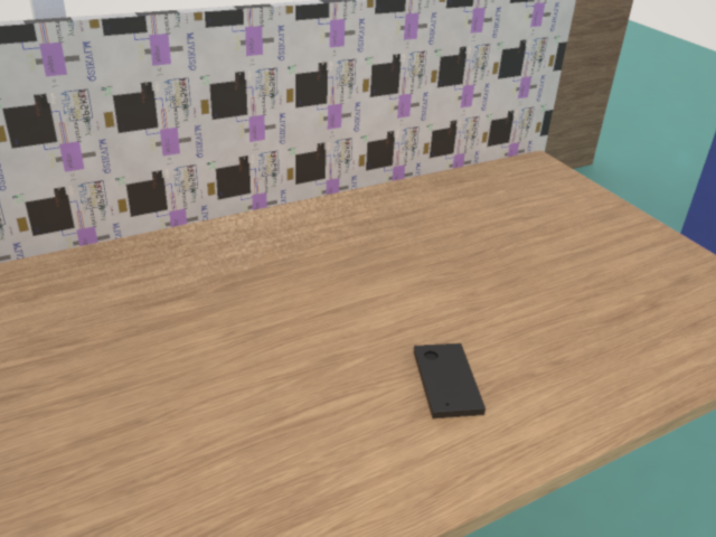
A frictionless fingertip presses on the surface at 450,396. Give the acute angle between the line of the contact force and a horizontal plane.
90 degrees
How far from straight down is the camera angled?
56 degrees
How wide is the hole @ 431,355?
2 centimeters
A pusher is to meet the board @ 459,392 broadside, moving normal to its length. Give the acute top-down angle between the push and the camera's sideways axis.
9 degrees
